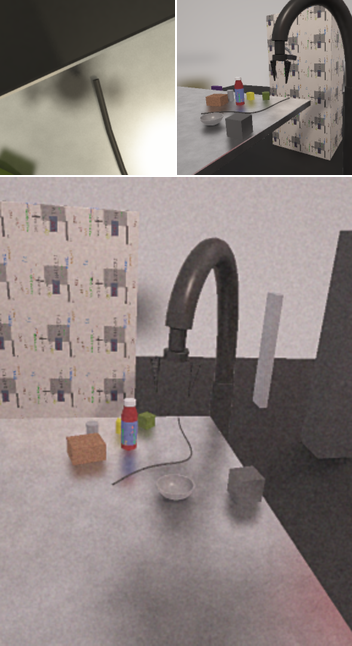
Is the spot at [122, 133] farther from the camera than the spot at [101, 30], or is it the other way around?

The spot at [101, 30].

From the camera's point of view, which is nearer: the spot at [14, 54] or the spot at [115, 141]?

The spot at [115, 141].

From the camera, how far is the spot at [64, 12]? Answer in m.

~1.046 m.

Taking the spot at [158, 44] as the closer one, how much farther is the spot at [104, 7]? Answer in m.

~0.859 m.

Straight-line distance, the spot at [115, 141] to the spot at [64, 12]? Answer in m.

~0.914 m.

